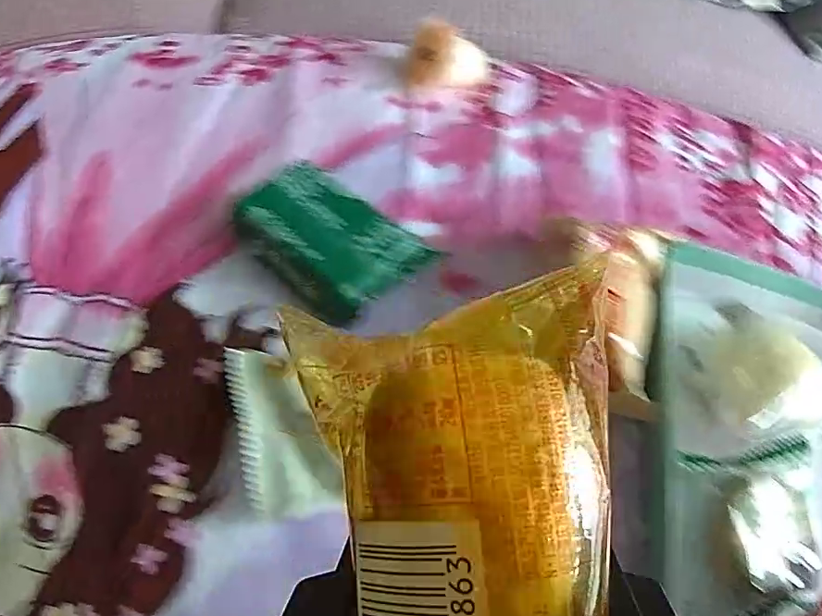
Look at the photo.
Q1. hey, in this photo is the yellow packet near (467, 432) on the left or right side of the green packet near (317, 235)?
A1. right

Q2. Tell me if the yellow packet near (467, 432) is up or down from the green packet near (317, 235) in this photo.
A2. down

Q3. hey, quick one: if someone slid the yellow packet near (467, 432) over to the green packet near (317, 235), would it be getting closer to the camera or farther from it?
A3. farther

